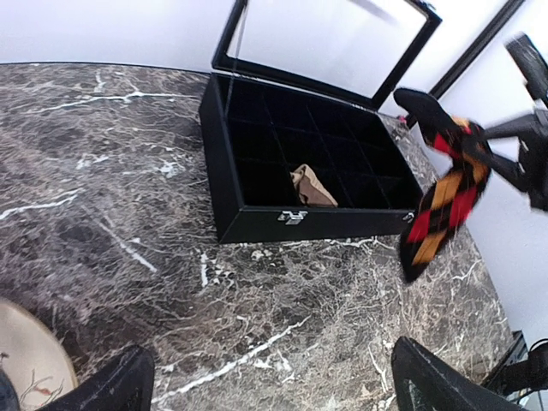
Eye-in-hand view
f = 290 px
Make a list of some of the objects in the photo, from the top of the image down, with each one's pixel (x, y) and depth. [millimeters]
black compartment box: [258, 126]; 405 mm
brown cloth: [311, 192]; 384 mm

